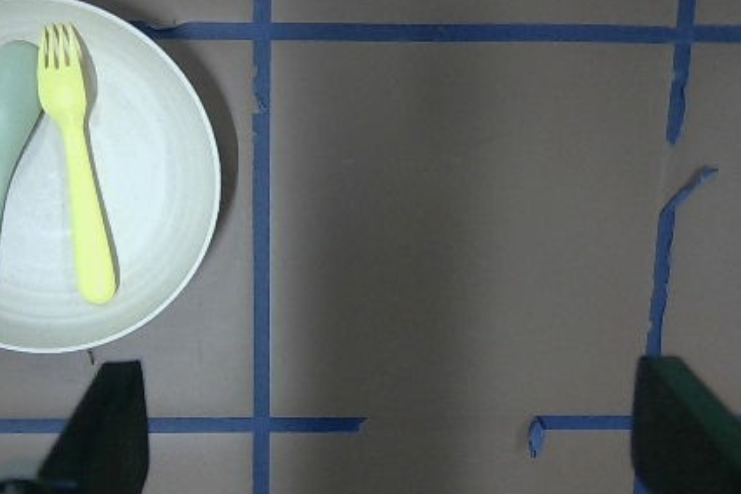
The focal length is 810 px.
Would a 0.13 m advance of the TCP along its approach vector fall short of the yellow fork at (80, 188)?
Yep.
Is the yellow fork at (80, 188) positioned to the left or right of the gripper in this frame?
Left.
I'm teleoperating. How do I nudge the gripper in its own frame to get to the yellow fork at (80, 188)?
Left 0.158 m; down 0.026 m; forward 0.295 m.
